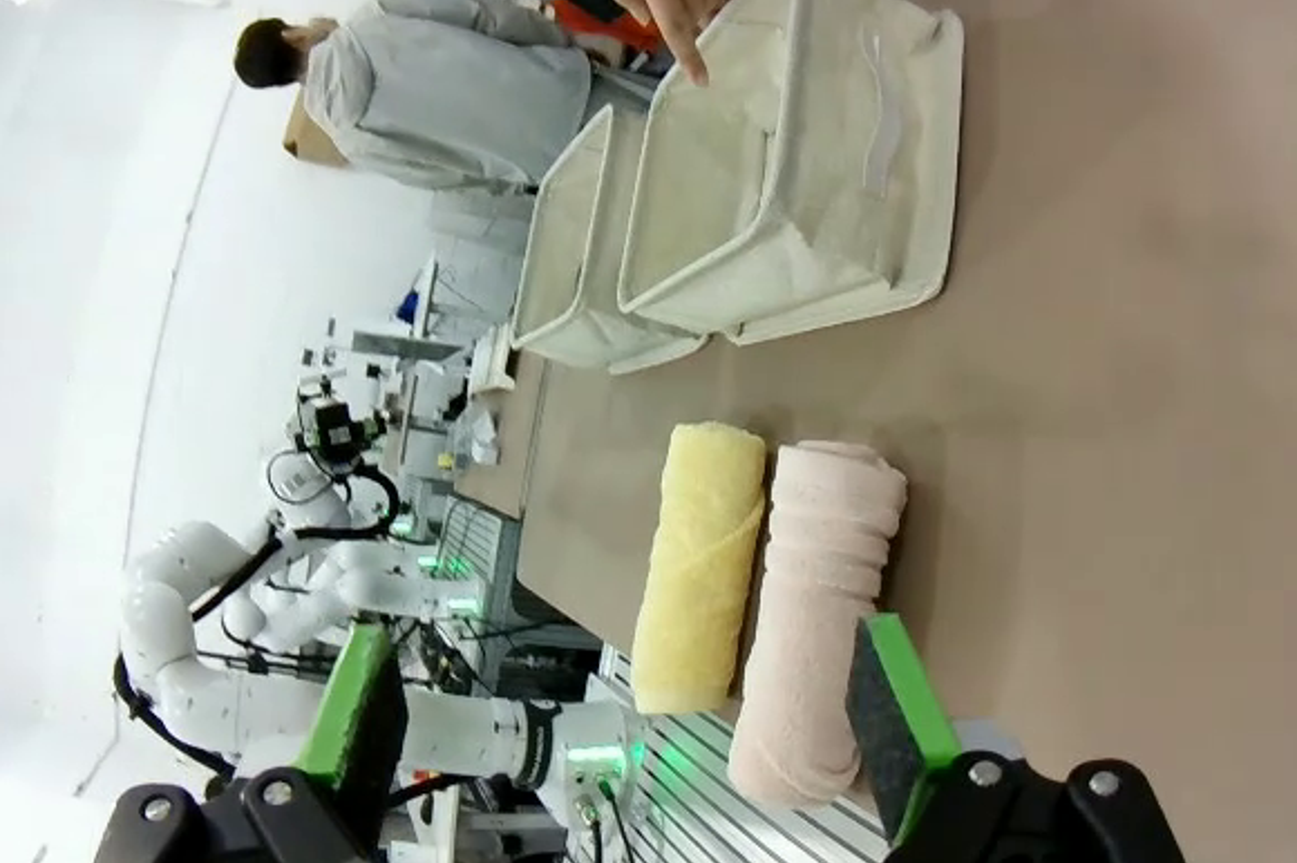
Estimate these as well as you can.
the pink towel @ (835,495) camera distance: 44.5 centimeters
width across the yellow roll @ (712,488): 7.4 centimeters
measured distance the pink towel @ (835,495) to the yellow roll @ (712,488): 16.1 centimeters
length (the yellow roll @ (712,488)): 21.8 centimeters
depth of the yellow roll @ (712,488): 59.5 centimeters
